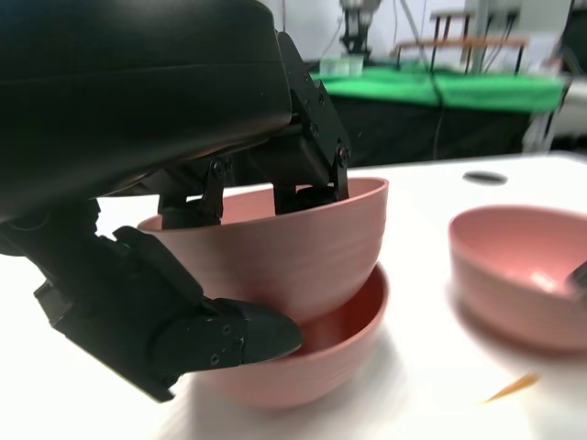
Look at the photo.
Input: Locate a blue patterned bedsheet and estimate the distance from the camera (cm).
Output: Not visible
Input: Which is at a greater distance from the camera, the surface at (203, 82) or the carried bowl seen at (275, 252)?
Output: carried bowl seen at (275, 252)
